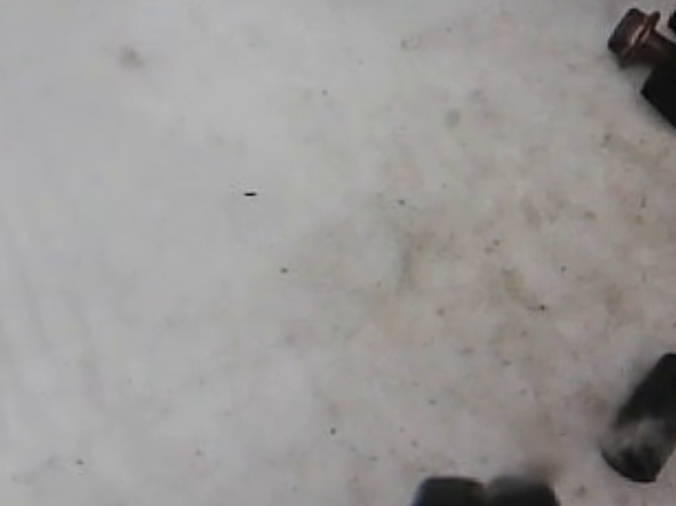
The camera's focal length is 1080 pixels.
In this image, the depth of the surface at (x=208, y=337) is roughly 293 mm.
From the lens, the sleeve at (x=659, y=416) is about 284 mm away.
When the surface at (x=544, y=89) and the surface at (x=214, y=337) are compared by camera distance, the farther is the surface at (x=544, y=89).
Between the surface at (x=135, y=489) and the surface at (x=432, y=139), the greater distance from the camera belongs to the surface at (x=432, y=139).
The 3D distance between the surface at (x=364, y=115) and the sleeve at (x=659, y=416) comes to 124 mm.
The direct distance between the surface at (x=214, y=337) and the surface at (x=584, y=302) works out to 106 mm.
